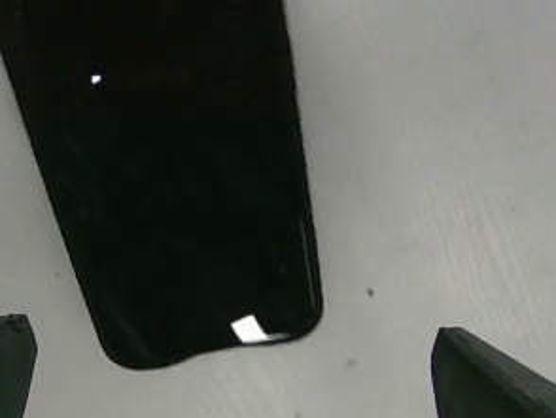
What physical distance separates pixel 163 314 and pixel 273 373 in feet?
0.178

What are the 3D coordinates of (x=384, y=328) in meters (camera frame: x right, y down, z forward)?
(0.039, 0.043, 0.270)

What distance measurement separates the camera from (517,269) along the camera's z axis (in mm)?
266

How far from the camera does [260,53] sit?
0.678 feet

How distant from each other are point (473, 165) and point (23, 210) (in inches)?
5.64

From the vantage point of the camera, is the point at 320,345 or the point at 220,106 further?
the point at 320,345

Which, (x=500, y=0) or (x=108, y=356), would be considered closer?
(x=500, y=0)

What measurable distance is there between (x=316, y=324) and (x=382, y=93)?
81 mm

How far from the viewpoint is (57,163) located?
21.3 cm

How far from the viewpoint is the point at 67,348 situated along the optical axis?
25.4 cm

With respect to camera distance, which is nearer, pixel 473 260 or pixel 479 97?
pixel 479 97

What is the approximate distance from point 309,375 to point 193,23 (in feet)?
0.456

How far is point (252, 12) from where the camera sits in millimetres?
201

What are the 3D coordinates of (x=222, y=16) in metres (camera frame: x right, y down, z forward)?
(-0.015, -0.051, 0.200)

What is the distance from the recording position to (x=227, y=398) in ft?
0.903

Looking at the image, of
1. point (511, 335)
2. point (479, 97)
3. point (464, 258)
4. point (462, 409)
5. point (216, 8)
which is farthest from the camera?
point (511, 335)

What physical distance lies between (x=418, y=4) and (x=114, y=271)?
121mm

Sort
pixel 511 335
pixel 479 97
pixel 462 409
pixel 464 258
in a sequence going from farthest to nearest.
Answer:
pixel 511 335 > pixel 464 258 > pixel 479 97 > pixel 462 409

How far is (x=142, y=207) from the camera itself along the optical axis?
223 mm

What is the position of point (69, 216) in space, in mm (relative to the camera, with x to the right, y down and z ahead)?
(-63, 2, 222)

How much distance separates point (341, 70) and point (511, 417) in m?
0.138

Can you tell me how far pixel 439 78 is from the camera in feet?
0.745

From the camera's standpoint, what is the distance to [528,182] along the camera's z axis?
249mm
